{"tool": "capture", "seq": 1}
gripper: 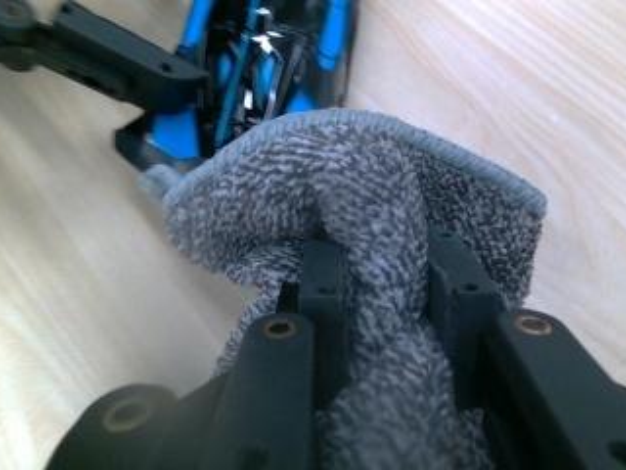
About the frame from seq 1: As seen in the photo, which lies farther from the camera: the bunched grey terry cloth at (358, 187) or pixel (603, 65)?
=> pixel (603, 65)
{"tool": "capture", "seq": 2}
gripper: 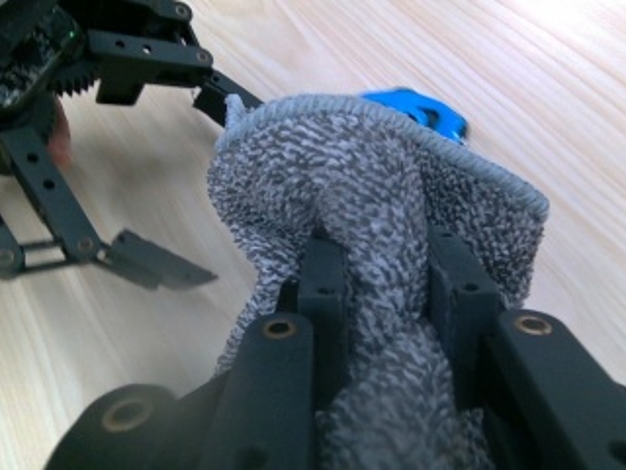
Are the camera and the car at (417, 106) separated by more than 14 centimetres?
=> yes
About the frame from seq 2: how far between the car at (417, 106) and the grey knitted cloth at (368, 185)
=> 13.4 centimetres
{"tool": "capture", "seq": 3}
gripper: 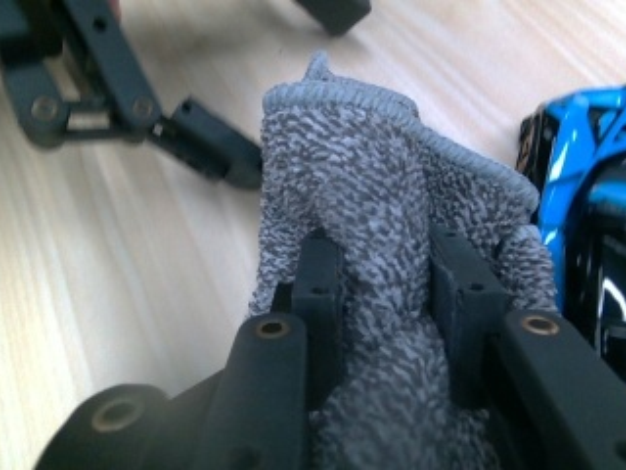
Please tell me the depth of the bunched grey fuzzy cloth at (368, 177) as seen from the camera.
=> 8.5 centimetres
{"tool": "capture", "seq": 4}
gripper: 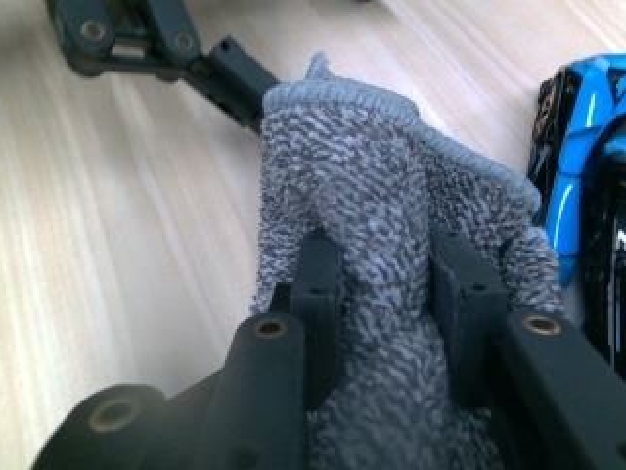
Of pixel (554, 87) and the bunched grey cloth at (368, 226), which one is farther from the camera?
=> pixel (554, 87)
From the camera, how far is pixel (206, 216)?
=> 15.3 centimetres
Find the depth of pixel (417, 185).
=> 8.8 centimetres
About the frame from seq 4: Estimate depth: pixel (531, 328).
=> 6.5 centimetres
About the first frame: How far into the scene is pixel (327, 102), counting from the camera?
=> 14.5 centimetres
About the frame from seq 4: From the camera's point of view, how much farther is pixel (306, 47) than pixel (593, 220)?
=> 6.7 centimetres
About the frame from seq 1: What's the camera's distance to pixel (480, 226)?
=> 9.3 centimetres
